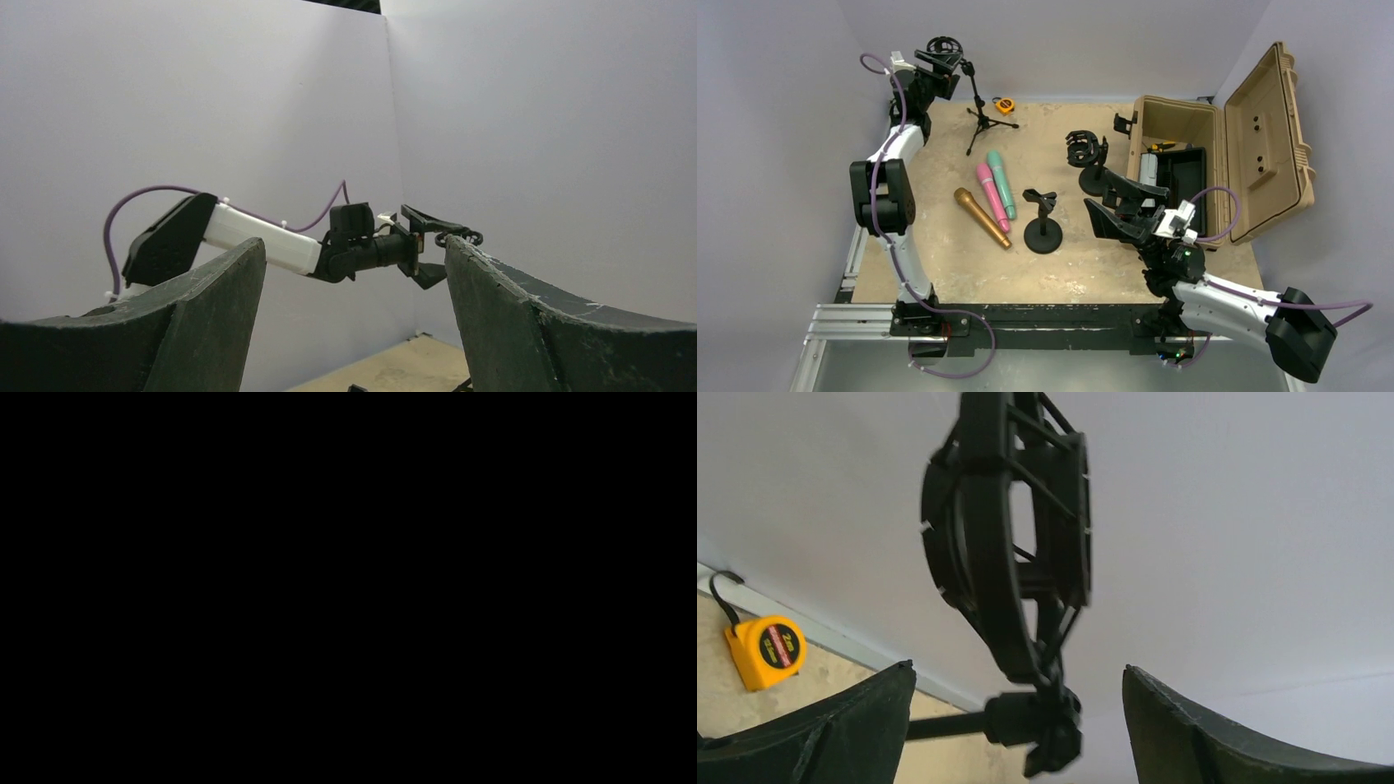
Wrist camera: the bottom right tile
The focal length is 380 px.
Input: Where does the small orange tape measure at 766,651 sit laterally compared with the fingertips? I need it in cm.
Output: 21.9 centimetres to the left
Input: how far do the fingers have to go forward to get to the small orange tape measure at 766,651
I need it in cm.
Output: ~10.5 centimetres
